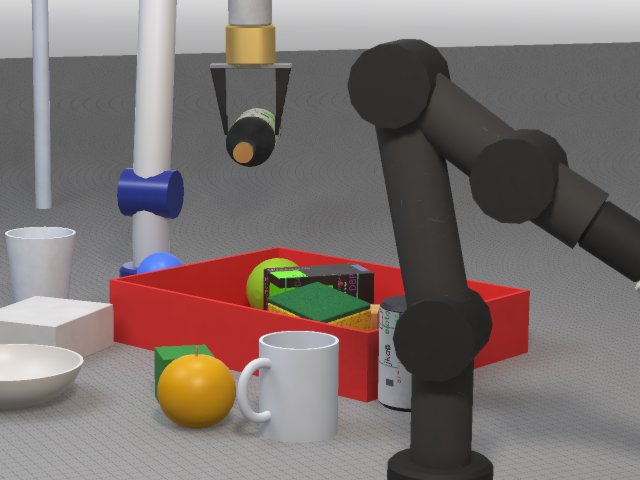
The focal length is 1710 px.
Input: I wonder if the cup at (40, 261) is further away from the camera than the spot at pixel (399, 418).
Output: yes
Input: How far is the bottle at (253, 136) from me, looking through this camera? (in centimeters)
Output: 265 centimeters
Input: I'd like the distance from the camera to the spot at pixel (362, 269). (in centimeters)
Output: 209 centimeters
Input: What's the spatial distance between the cup at (40, 261) and the mug at (294, 386)? (in centimeters)
Output: 58 centimeters
Input: Depth reading at the mug at (294, 386)? (in centimeters)
Output: 165 centimeters
Input: I'm trying to tell which is farther from the camera, the spot at pixel (116, 118) or the box at (58, 324).
Output: the spot at pixel (116, 118)
Input: How far is the spot at pixel (212, 359) from me, looking through this camera? (in centimeters)
Output: 169 centimeters
